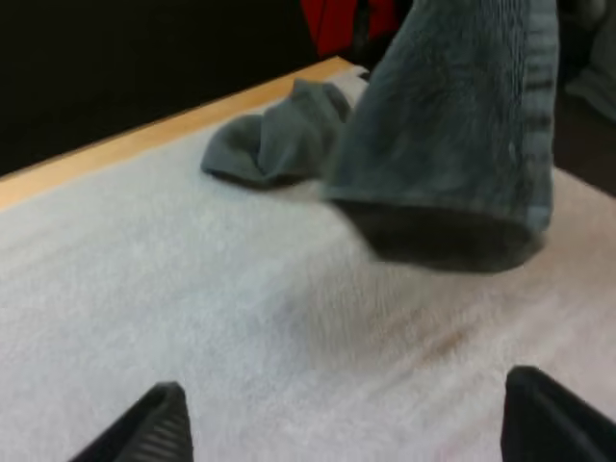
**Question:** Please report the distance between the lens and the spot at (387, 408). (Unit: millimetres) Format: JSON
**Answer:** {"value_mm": 465}

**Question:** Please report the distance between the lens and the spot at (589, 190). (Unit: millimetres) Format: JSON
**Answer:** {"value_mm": 693}

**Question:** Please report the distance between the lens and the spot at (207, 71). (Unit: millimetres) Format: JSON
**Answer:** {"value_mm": 1134}

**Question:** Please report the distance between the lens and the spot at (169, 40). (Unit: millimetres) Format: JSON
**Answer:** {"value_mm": 1058}

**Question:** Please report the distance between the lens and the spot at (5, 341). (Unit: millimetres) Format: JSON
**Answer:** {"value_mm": 500}

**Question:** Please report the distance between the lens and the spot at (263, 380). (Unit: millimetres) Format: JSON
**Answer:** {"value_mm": 480}

